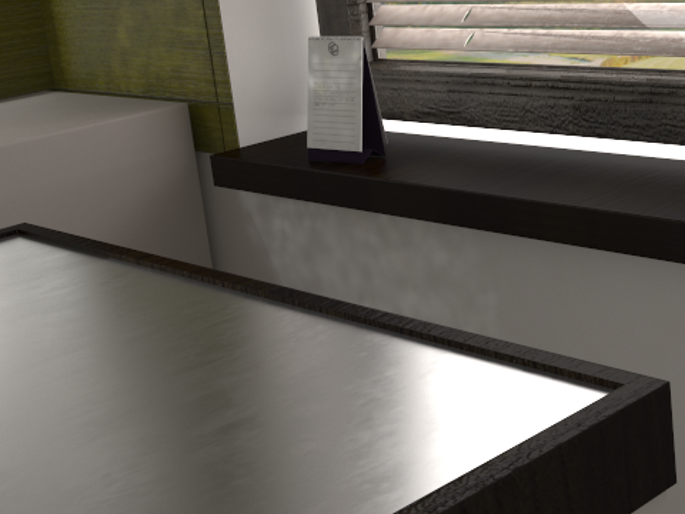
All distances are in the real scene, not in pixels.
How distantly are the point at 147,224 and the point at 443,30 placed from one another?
544 millimetres

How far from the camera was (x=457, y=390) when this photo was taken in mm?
632

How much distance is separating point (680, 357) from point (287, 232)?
2.34 ft

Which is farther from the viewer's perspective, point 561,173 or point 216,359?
point 561,173

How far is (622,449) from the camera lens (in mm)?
577

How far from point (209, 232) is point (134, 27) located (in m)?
0.35

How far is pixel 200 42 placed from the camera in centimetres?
195

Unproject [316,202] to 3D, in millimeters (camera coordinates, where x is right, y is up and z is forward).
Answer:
(-35, 76, 1748)

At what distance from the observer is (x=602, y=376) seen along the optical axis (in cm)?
61

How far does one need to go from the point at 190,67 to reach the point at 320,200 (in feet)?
1.29

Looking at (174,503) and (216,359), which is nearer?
(174,503)

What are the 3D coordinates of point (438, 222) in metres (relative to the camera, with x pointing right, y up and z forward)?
(0.12, 0.04, 1.56)

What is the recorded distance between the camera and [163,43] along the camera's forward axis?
6.68ft

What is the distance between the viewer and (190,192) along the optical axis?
202 cm

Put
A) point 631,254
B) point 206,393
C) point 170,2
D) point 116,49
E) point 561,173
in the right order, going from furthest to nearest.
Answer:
point 116,49 → point 170,2 → point 561,173 → point 631,254 → point 206,393

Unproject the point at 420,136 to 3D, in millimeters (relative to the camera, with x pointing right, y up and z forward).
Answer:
(115, 179, 1871)

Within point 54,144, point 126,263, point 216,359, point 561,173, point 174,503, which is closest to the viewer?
point 174,503

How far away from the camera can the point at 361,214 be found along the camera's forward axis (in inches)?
69.6

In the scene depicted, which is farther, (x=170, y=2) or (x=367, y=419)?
(x=170, y=2)

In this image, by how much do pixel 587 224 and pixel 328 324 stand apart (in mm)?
681

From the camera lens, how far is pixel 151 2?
6.65 ft

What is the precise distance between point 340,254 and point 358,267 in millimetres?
41

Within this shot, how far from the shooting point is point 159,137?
197 centimetres
